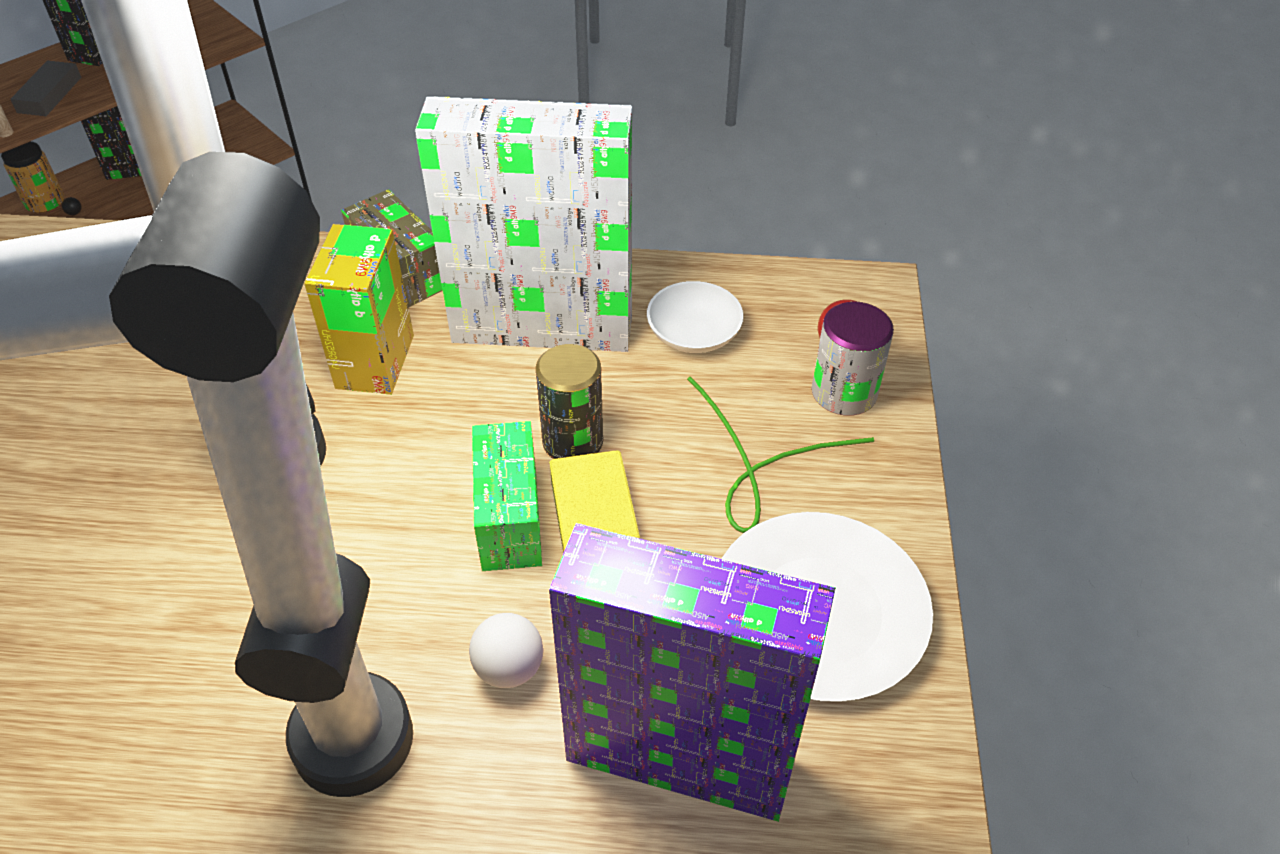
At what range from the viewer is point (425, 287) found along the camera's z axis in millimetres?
1356

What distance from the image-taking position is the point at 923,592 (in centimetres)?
108.0

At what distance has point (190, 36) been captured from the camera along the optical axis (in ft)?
2.537

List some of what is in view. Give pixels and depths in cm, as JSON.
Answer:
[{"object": "ball", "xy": [506, 650], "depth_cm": 98.7}, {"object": "box", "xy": [531, 220], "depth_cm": 117.4}]

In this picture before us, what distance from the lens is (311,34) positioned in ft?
10.516

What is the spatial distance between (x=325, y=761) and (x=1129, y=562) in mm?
1596

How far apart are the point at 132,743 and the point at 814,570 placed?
64.5 centimetres

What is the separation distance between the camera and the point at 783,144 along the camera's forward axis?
2.877m

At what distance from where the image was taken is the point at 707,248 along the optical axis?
2.611 m

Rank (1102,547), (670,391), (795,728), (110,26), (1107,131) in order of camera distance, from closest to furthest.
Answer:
1. (110,26)
2. (795,728)
3. (670,391)
4. (1102,547)
5. (1107,131)

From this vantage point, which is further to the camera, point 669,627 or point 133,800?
point 133,800

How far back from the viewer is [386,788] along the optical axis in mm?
969

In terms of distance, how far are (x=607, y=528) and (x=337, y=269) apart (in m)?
0.388

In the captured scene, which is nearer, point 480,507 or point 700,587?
point 700,587

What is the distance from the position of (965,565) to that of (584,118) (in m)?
1.261

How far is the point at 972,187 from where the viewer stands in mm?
2766

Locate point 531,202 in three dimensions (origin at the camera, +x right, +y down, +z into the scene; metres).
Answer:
(-0.111, -0.230, 1.156)

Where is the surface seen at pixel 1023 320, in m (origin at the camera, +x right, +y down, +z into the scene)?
(0.836, -0.232, 2.461)
